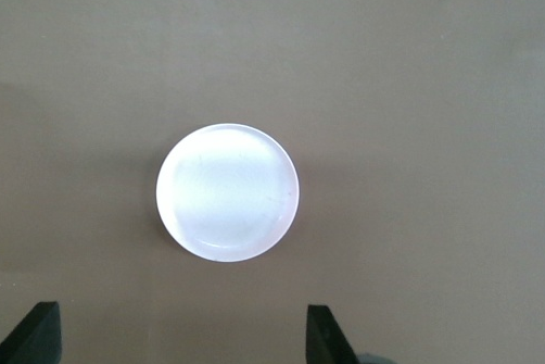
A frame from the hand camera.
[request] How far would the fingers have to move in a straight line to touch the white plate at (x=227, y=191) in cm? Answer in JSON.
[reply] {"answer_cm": 39.9}
